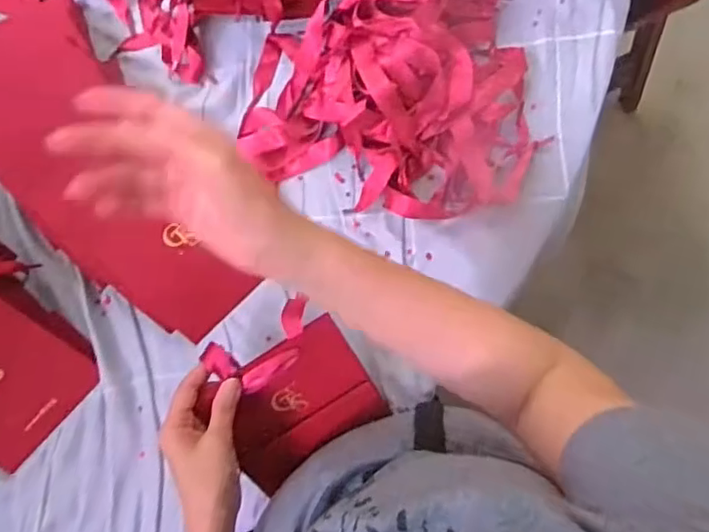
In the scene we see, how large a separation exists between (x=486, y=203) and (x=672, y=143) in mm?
1099

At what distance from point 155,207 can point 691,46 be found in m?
1.458

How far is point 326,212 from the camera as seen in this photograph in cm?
60.7

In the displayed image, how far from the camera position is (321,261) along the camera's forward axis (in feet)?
1.177

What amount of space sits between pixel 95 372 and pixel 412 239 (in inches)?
13.57

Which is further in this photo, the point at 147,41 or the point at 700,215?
the point at 700,215

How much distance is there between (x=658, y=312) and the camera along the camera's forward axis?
4.814 feet

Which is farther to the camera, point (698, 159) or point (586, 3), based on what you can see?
point (698, 159)

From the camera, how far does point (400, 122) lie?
0.570 metres

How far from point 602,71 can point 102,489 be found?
0.647 m

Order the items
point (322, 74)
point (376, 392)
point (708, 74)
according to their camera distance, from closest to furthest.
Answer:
point (376, 392) < point (322, 74) < point (708, 74)

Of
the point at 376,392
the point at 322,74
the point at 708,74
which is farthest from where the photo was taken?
the point at 708,74

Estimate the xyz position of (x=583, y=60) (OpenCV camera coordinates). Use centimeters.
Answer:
(23.2, -20.8, 60.7)

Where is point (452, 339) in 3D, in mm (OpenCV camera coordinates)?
(65, 49, 400)

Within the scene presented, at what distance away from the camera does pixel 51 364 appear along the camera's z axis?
573 mm

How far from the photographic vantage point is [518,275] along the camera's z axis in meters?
0.581

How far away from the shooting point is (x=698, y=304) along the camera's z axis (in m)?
1.436

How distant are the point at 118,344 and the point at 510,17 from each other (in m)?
0.523

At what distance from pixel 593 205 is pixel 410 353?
4.088 feet

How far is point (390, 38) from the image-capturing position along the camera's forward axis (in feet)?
1.868

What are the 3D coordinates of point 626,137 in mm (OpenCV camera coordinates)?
(663, -314, 1464)

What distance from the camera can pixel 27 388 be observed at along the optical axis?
1.869 ft

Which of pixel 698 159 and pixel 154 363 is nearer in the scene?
pixel 154 363
